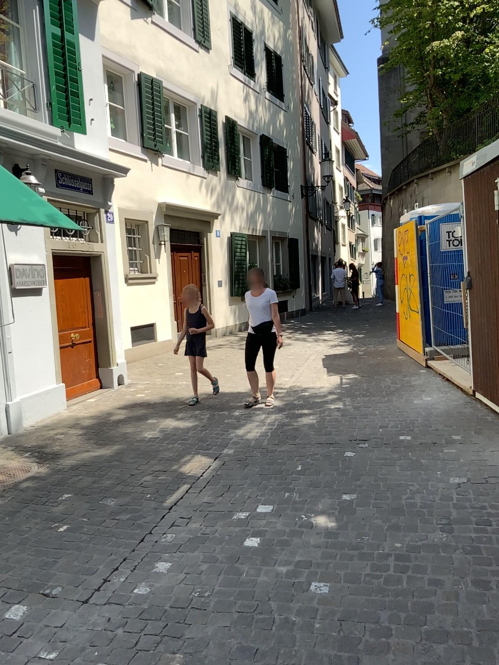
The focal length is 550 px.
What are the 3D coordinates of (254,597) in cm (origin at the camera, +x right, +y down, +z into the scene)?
(2, 128, 267)

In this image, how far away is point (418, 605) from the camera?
2.50 m

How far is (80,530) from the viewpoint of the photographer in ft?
11.6

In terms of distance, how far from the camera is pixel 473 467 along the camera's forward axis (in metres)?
4.01

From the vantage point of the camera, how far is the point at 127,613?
263cm

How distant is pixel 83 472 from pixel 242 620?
244 centimetres

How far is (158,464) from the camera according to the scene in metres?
4.64

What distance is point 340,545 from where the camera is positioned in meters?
3.09

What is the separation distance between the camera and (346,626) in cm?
241

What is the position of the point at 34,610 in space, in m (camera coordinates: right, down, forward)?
(-1.06, 1.37, 2.70)

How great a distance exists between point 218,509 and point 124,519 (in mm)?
617

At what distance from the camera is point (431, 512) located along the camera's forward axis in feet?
11.1

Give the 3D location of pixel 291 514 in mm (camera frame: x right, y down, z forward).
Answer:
(259, 1176, 3549)

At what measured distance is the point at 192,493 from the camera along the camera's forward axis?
4.01 meters
